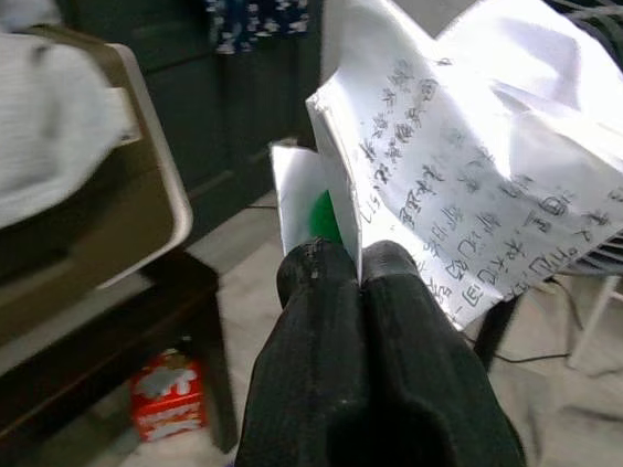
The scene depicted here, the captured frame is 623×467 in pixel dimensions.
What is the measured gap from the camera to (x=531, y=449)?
82.5 centimetres

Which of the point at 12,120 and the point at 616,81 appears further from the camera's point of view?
the point at 12,120

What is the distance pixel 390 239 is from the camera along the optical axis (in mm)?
109

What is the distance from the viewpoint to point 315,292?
0.073 meters

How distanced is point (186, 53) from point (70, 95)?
0.729 metres

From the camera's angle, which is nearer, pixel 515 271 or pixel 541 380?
pixel 515 271

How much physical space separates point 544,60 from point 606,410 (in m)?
1.030

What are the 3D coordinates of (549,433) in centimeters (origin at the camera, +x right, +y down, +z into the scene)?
(46.1, 38.8, 84.5)

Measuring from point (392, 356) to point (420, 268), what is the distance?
0.052 m

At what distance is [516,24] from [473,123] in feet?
0.082

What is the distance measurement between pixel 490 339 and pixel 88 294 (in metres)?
0.526

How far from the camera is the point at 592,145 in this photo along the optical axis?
3.37 inches

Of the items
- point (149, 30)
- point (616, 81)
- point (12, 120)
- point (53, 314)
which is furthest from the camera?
point (149, 30)

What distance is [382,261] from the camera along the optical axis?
9.0cm

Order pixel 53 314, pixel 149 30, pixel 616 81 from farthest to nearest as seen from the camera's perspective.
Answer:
1. pixel 149 30
2. pixel 53 314
3. pixel 616 81

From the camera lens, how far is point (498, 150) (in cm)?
9.5

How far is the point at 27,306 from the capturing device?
1.194 ft

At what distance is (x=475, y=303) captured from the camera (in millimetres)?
112

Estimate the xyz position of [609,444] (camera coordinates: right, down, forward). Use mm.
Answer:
(569, 404, 833)

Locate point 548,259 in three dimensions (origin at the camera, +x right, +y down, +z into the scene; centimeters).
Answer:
(5.3, 0.6, 9.8)

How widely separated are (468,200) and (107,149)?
32.0 cm

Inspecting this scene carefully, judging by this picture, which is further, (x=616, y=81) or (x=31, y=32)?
(x=31, y=32)

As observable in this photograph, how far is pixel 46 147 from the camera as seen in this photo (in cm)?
32.1
